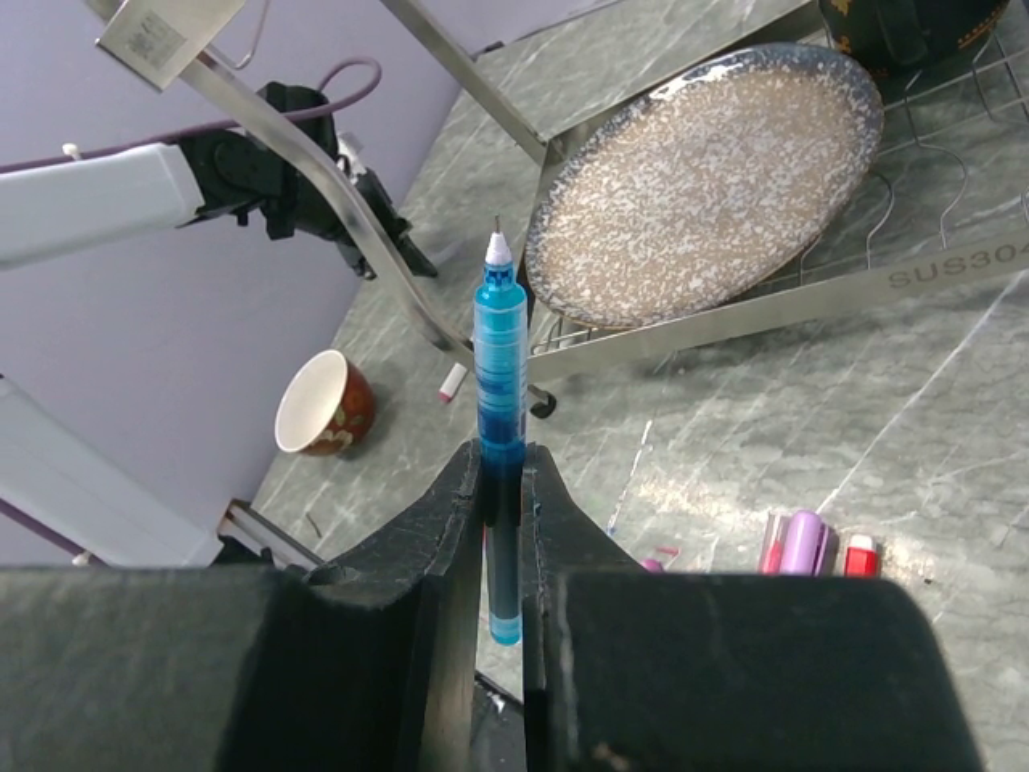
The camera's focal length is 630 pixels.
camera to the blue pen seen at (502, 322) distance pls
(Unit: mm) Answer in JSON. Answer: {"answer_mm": 111}
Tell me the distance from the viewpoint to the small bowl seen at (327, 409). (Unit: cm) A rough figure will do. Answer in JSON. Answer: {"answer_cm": 67}
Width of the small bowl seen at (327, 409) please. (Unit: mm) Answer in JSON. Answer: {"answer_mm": 111}
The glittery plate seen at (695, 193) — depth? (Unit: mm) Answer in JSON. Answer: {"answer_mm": 468}
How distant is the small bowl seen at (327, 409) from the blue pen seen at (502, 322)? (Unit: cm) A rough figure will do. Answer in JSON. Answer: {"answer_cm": 60}
